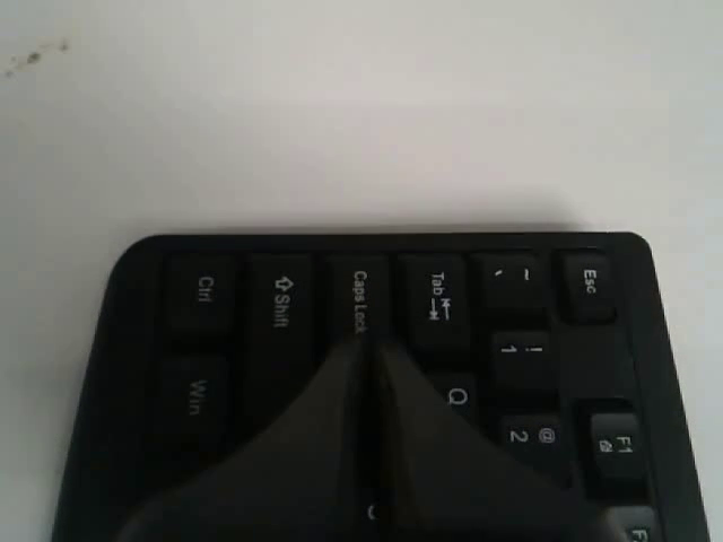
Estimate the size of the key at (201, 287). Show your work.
Actual span ≈ 2.0 cm
Edge pixels: (201, 255), (201, 334)
Span in pixels = 334 - 255 = 79 px
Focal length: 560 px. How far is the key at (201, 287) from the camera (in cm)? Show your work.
Depth = focal length * actual span / span in pixels = 560 * 2.0 / 79 = 14.2 cm
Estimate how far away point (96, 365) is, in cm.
13.2
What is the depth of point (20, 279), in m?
0.150
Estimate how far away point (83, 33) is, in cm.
17.9
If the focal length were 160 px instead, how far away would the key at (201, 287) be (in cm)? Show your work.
Depth = focal length * actual span / span in pixels = 160 * 2.0 / 79 = 4.1 cm
